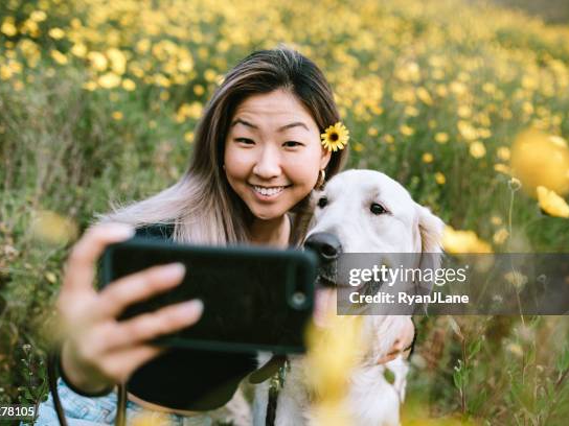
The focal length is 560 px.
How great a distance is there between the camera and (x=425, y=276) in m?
2.08

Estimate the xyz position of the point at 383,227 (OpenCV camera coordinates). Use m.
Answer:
(0.35, 0.05, 1.97)

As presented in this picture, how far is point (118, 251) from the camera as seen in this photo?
830 millimetres

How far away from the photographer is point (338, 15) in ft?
28.1

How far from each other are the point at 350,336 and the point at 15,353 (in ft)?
6.98

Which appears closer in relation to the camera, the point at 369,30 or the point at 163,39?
the point at 163,39

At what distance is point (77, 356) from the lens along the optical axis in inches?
30.9

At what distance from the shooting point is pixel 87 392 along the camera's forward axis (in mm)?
879

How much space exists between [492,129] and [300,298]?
12.4ft

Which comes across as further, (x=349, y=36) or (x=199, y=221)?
(x=349, y=36)

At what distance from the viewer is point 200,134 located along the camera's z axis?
210 centimetres

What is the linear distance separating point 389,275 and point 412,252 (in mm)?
264

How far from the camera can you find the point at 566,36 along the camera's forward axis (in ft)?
40.1

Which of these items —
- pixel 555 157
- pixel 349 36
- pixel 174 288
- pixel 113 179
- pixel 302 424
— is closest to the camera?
pixel 174 288

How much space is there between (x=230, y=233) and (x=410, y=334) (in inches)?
31.0

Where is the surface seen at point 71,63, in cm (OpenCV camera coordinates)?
(-148, -105, 387)

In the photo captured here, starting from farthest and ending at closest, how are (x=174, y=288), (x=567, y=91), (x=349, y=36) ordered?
(x=349, y=36) → (x=567, y=91) → (x=174, y=288)

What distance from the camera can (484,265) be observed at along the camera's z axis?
2.30 m

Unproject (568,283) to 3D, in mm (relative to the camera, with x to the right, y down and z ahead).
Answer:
(1459, 363, 2871)

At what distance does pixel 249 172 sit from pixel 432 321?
1.32 metres

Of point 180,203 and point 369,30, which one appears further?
point 369,30

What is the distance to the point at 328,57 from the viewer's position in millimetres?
6314

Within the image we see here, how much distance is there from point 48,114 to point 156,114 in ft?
3.16
